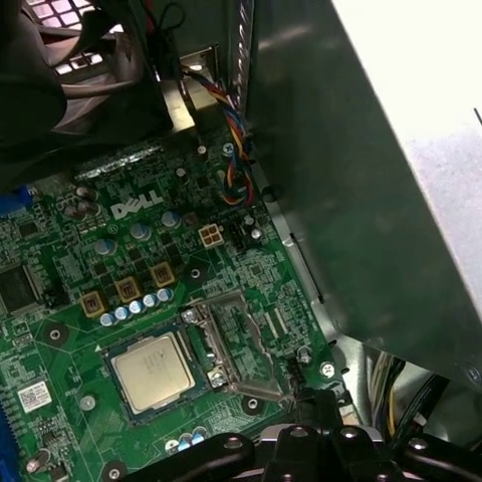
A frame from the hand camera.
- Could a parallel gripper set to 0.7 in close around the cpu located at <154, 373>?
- No.
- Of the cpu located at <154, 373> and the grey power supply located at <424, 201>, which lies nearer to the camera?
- The grey power supply.
